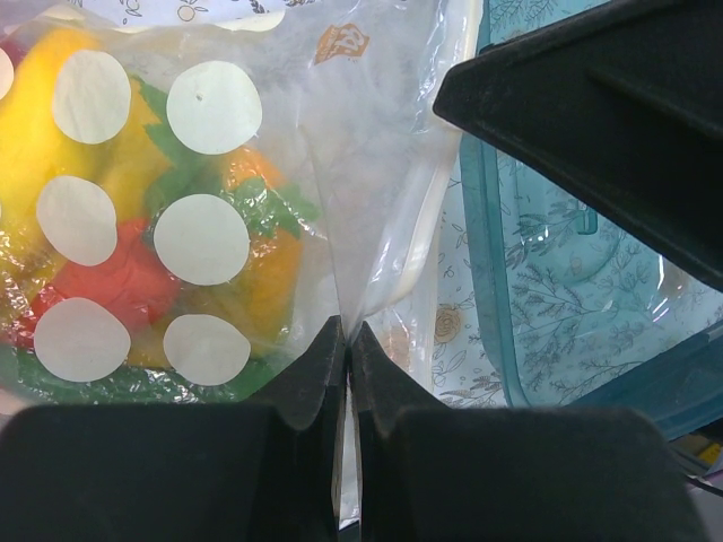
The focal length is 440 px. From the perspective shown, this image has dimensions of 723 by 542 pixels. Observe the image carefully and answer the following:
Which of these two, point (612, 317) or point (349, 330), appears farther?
point (612, 317)

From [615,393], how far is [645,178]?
1.102 feet

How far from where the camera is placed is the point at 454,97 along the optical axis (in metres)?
0.109

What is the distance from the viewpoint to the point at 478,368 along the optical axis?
1.090 ft

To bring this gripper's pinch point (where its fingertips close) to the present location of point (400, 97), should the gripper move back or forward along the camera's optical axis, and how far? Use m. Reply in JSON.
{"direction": "forward", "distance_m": 0.121}

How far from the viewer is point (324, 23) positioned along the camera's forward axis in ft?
0.846

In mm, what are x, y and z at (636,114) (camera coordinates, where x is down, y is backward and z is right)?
(-34, -92, 60)

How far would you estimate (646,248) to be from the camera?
1.180 ft

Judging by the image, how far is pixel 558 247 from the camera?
333 mm

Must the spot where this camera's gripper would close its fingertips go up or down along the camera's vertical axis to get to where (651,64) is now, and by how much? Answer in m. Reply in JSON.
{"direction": "up", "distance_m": 0.060}

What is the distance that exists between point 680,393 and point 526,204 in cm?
22.2

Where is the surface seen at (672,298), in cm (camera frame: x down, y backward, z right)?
(2.0, -37.8, 27.7)

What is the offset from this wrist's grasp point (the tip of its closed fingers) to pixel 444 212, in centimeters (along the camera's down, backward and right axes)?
(-6.1, -15.4, 6.4)

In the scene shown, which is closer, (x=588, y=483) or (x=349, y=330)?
(x=588, y=483)

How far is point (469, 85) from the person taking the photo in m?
0.106

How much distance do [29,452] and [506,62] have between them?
0.109 metres

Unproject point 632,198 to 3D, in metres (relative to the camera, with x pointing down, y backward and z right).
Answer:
(-0.017, -0.098, 0.062)

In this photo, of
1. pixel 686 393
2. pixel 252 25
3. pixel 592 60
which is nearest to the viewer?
pixel 592 60

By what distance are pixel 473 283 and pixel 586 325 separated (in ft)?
0.401

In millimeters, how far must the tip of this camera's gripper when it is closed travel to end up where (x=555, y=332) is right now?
256

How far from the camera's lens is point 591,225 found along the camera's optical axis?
33.5 centimetres

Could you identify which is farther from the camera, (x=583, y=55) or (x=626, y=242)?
(x=626, y=242)

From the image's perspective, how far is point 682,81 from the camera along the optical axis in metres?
0.086

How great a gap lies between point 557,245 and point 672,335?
6.24 inches

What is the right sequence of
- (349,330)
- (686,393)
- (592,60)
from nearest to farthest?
(592,60), (349,330), (686,393)

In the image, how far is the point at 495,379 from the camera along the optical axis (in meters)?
0.339

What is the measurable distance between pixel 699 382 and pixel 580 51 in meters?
0.399
